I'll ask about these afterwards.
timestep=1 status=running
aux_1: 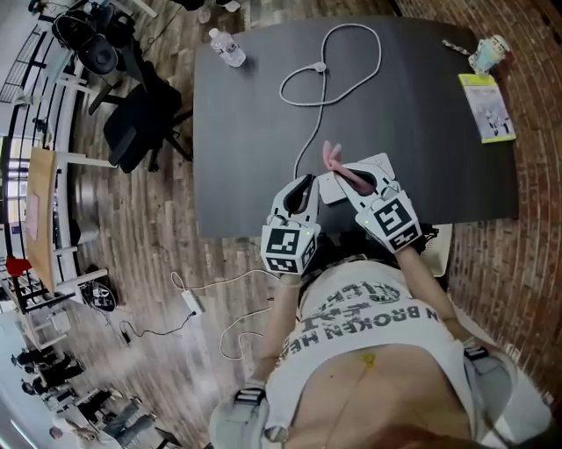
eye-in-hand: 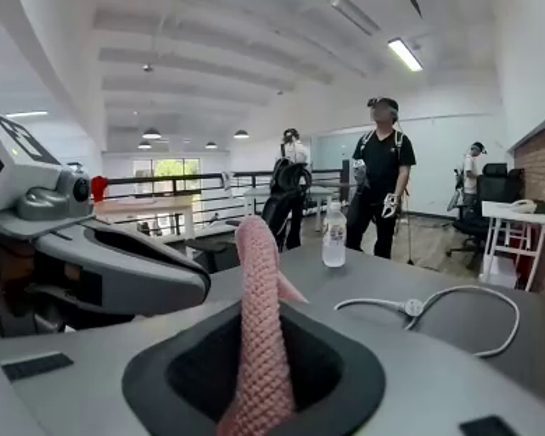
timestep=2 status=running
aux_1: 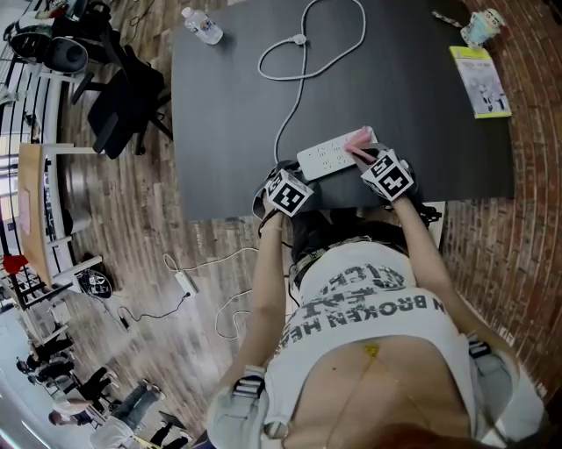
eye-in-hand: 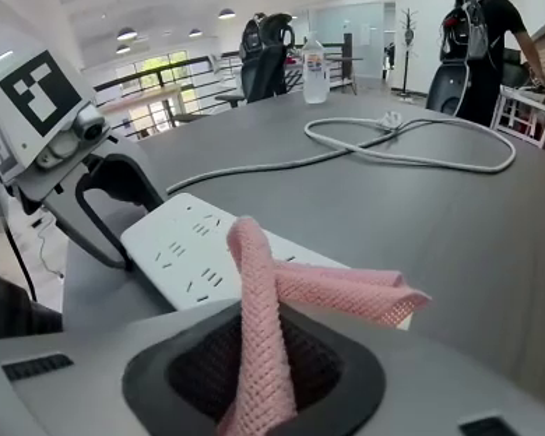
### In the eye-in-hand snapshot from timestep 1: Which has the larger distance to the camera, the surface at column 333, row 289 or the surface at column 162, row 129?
surface at column 162, row 129

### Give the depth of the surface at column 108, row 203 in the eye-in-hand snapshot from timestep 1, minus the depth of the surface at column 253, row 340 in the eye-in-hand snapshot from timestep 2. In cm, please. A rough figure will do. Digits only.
181

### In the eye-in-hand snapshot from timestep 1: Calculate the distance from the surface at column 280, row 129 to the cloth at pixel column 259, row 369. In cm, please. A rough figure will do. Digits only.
593

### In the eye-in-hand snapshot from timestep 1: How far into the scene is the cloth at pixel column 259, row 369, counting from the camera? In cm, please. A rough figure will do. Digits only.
7

